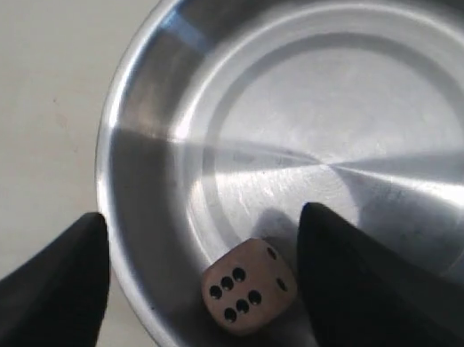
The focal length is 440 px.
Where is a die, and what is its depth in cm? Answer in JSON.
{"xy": [248, 287], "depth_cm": 16.5}
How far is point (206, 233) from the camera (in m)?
0.20
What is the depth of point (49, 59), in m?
0.26
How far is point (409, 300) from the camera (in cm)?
6.9
